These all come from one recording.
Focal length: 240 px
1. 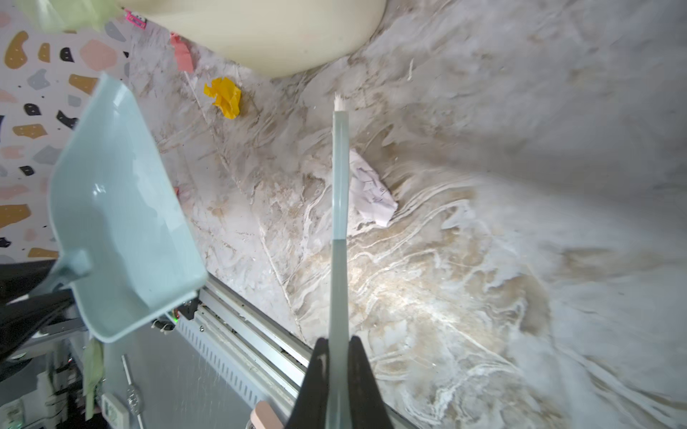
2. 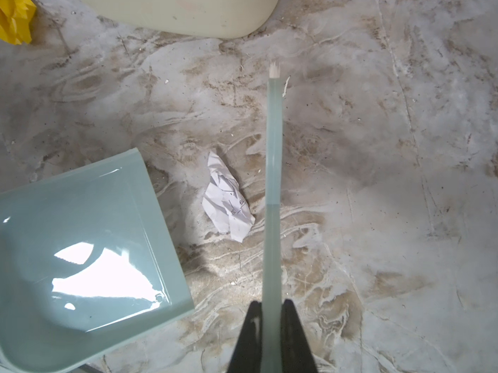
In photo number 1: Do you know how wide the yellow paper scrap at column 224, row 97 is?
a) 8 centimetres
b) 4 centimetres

b)

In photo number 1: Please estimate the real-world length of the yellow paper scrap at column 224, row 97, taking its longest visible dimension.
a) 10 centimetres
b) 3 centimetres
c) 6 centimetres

c)

